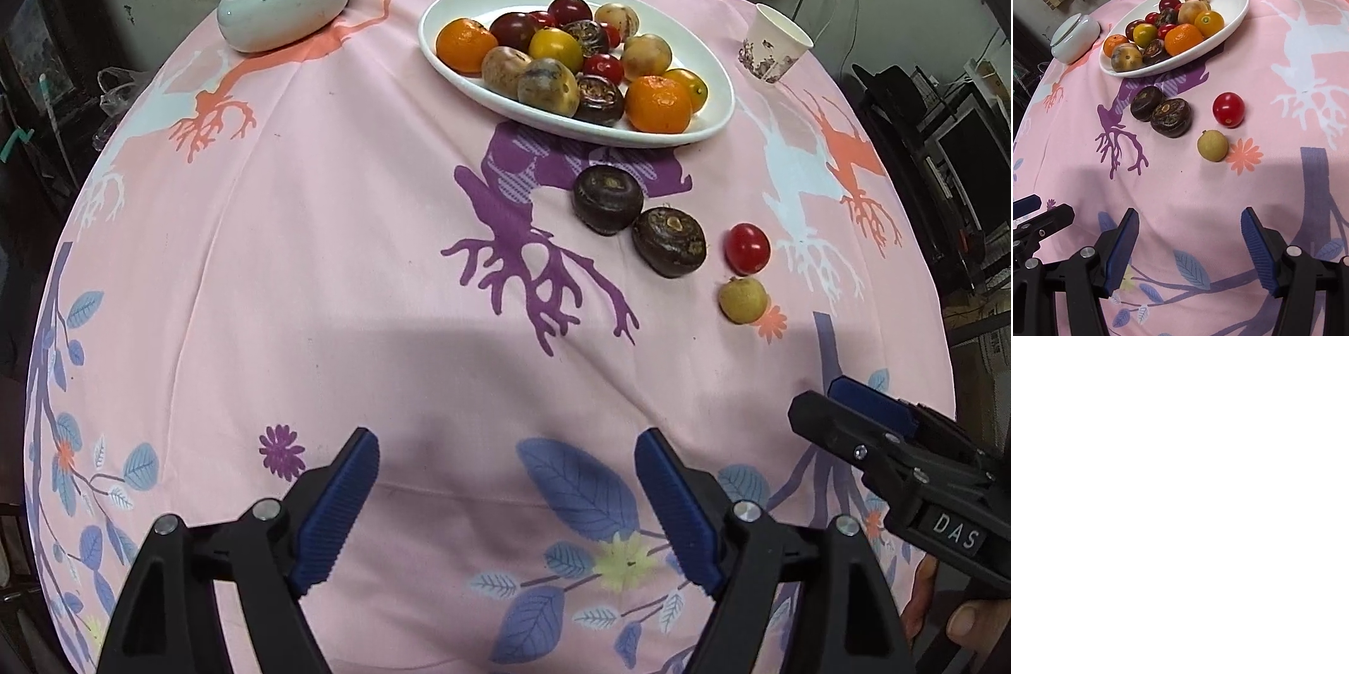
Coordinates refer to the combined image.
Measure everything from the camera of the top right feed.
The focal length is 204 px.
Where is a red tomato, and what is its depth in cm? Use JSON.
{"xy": [1228, 109], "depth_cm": 17.2}
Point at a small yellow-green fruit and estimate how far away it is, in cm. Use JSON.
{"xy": [1212, 145], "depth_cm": 16.7}
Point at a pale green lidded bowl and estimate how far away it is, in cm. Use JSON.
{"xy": [1074, 32], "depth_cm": 34.0}
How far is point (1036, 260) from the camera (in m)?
0.061
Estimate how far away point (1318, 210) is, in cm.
13.5
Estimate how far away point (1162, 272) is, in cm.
16.7
